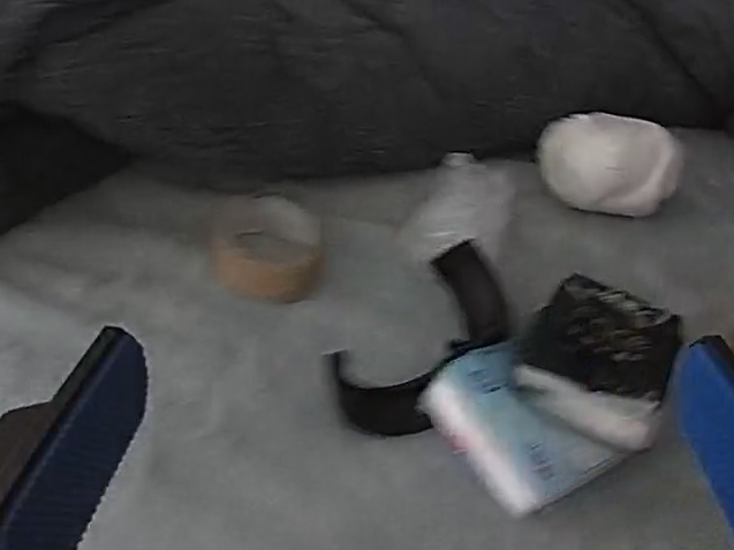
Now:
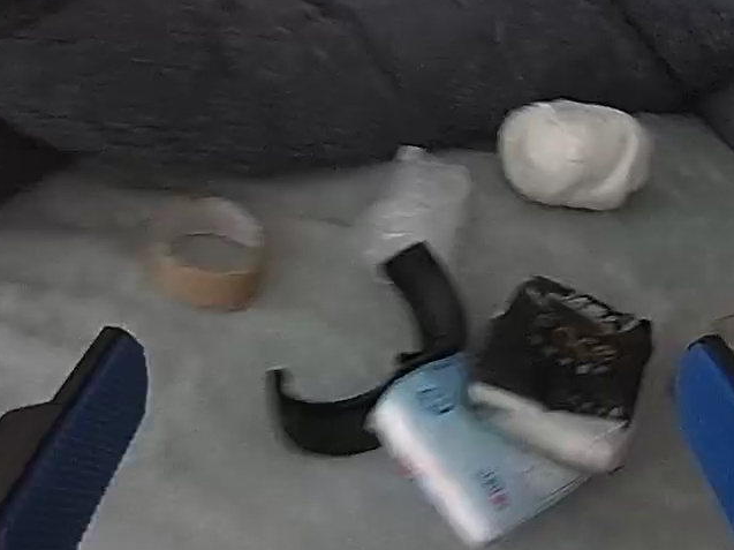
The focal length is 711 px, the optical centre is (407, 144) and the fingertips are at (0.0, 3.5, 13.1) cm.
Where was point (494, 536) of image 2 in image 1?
[539, 506]
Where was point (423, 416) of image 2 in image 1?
[473, 395]
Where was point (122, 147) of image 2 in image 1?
[185, 147]
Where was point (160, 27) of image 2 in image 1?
[223, 35]
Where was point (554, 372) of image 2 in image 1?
[593, 359]
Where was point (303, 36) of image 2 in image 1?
[356, 47]
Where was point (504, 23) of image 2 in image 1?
[544, 39]
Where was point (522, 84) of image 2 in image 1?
[561, 97]
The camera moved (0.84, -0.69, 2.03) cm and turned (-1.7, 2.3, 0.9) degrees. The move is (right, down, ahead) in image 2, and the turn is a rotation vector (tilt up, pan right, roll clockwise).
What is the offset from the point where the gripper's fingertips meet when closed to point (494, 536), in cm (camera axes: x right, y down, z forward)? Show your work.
Match in image 1: (539, 506)
Lens distortion: too large to triangulate
Estimated depth ~ 17.4 cm
Right of the camera ~ 2.4 cm
Down from the camera ~ 10.8 cm
Offset = (right, down, depth) - fingertips = (2.4, 10.8, 17.4) - (0.0, 3.5, 13.1) = (2.4, 7.3, 4.3) cm
If I closed now, would that point be between the fingertips? no
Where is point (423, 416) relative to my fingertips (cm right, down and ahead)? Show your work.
Match in image 1: (473, 395)
Lens distortion: small
Corrected for the turn = (473, 395) rotated by (1.7, -2.3, -0.9) degrees = (448, 370)
Shift in y = 370 - 416 = -46 px
Pixels from centre = 370 - 144 = 226 px
Depth = (focal length * move down - pixels from centre * move ahead) / shift = (711 * (-0.69) - 226 * 2.03) / (-46) = (-490.59 - 458.78) / (-46) = -949.37 / (-46) = 20.6 cm
Right of the camera ~ 0.5 cm
Down from the camera ~ 8.4 cm
Offset = (right, down, depth) - fingertips = (0.5, 8.4, 20.6) - (0.0, 3.5, 13.1) = (0.5, 4.9, 7.5) cm
If I closed now, would that point be between the fingertips? no
